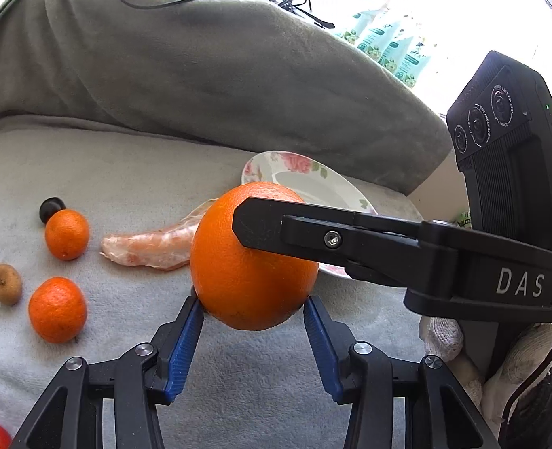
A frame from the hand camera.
[request] Estimate the depth separation of the spot at [421, 356] relative to the dark fruit near [51, 207]. Round it. Don't use digits.
[reply] seven centimetres
[request] Would the large orange be more than 8 centimetres from the camera in this shot? Return a boolean.
[reply] true
[request] Can you tell how far the peeled pomelo segment is from the camera? Round it. Don't use digits.
[reply] fifteen centimetres
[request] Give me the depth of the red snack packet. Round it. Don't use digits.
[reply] not visible
